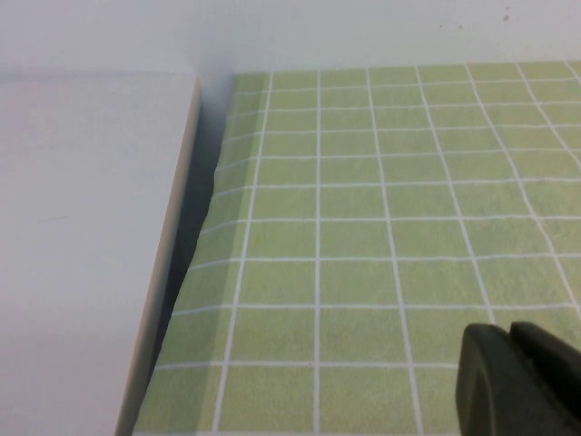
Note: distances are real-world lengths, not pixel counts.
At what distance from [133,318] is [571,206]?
291mm

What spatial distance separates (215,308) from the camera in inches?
12.14

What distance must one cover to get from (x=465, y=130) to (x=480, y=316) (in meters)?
0.213

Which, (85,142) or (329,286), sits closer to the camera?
(329,286)

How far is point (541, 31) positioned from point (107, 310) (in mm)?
484

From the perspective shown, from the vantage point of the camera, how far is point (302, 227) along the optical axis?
36.4 centimetres

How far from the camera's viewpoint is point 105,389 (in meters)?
0.285

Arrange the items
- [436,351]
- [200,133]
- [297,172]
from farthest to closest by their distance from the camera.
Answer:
[200,133], [297,172], [436,351]

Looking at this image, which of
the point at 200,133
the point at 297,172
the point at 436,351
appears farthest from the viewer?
the point at 200,133

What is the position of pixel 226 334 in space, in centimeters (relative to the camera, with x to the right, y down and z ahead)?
(-3.2, 5.9, 29.3)

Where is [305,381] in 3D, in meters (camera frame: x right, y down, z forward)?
(0.009, 0.076, 0.268)

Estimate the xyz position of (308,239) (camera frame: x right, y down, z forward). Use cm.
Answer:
(1.4, 0.9, 35.4)

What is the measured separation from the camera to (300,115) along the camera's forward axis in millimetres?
496

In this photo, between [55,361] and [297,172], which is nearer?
[55,361]

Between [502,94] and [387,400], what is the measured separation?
13.90 inches

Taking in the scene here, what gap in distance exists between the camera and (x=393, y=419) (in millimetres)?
250

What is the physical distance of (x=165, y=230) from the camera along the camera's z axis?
0.394 m

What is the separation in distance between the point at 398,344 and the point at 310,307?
5.2 cm

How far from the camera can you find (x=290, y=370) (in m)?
0.273

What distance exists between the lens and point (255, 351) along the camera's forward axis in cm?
28.3

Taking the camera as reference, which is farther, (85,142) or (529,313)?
(85,142)

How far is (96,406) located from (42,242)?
15.0 centimetres

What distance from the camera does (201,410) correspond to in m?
0.258
